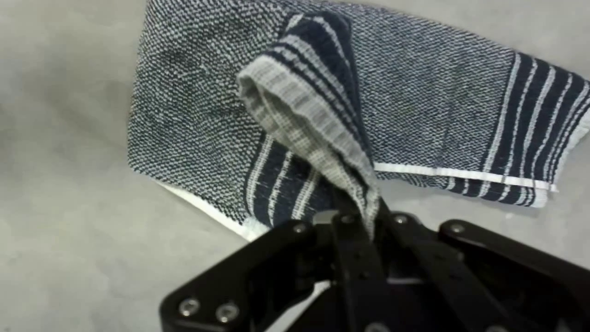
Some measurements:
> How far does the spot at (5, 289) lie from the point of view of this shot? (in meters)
0.312 m
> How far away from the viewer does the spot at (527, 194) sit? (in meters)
0.341 m
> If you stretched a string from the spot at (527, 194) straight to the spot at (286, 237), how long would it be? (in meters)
0.327 m
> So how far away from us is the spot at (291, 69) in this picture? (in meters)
0.142 m
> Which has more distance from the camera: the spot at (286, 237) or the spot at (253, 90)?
the spot at (253, 90)
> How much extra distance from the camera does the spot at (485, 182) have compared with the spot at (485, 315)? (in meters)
0.256 m
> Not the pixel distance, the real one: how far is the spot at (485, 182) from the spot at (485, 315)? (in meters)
0.293 m
